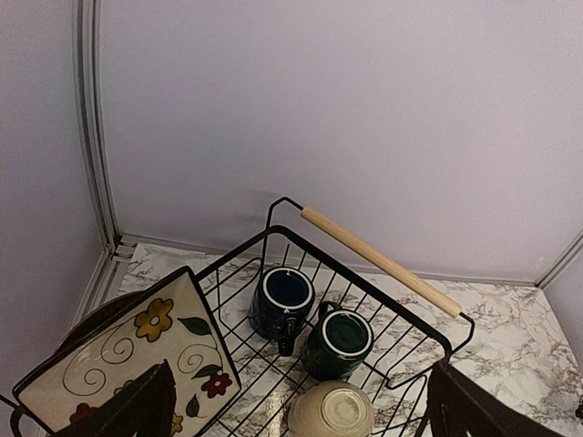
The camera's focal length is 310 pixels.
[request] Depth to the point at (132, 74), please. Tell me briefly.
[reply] Depth: 354 mm.
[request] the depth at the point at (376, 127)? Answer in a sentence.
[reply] It's about 437 mm away.
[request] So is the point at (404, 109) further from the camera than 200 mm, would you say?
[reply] yes
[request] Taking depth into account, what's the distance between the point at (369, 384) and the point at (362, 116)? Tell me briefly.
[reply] Close to 416 mm.
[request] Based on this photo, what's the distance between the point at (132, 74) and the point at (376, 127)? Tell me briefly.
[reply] ~366 mm
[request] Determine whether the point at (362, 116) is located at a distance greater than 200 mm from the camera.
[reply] yes
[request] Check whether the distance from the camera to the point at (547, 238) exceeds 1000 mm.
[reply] no
